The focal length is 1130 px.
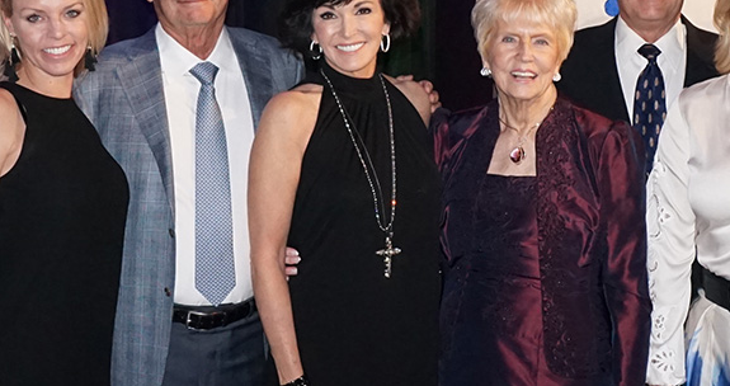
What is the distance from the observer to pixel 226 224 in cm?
275

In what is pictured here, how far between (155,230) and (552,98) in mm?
965

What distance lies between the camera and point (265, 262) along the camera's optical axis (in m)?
2.51

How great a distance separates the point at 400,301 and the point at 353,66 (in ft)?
1.81

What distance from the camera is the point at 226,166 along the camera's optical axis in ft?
9.17

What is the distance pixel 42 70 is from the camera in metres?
2.54

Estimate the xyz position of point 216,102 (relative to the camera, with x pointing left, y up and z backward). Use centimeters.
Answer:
(36, 22, -284)

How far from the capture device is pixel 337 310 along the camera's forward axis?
2.56 meters

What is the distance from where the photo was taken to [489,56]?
8.51 ft

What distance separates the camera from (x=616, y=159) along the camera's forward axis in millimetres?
2513

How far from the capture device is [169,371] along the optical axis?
2.70 metres

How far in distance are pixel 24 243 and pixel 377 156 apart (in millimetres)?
773

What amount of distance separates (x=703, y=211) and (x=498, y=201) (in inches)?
18.1

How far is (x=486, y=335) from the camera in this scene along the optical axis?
2.52 m

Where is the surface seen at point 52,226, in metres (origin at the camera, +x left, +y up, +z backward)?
(0.64, -0.07, -2.43)

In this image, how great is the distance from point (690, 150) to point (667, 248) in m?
0.23

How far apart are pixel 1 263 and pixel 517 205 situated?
3.59 feet

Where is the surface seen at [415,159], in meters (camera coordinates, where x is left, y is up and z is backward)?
(-0.12, 0.08, -2.63)
